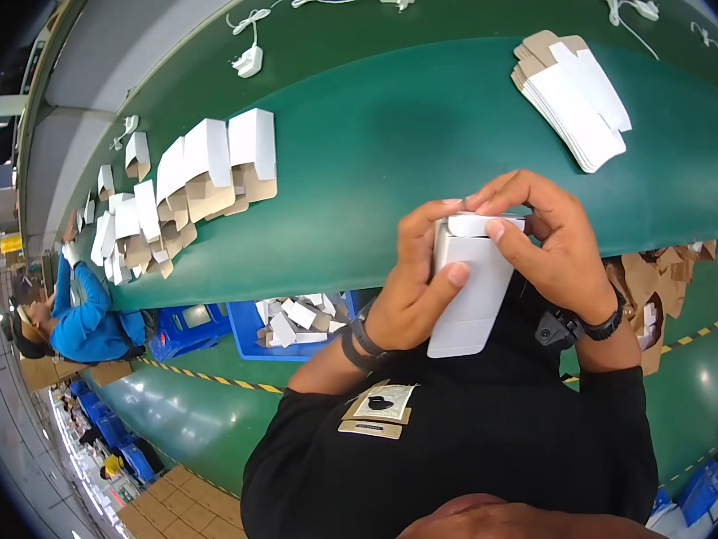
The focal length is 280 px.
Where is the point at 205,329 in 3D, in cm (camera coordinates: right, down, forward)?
(-84.2, 32.4, 131.4)

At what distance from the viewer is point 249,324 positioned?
109.8cm

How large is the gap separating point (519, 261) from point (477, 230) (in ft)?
0.13

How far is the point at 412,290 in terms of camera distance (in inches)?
8.59

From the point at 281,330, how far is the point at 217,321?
2.037ft

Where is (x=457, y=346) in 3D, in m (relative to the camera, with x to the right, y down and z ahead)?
(0.099, 0.078, 0.260)

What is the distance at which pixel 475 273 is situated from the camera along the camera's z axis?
204 millimetres

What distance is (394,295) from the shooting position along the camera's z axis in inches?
9.04

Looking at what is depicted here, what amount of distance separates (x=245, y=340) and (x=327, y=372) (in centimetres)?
84.8

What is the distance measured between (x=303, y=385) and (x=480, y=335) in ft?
0.80

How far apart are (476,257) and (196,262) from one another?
527 mm

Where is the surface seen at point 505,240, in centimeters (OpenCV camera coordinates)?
(9.9, -2.0, 16.9)

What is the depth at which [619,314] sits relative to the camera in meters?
0.17

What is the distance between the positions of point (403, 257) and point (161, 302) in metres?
0.64

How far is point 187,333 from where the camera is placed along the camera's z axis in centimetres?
122.1

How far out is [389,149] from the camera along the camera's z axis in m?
0.35

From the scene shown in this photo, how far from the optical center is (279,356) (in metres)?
1.05

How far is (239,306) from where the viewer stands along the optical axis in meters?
1.07
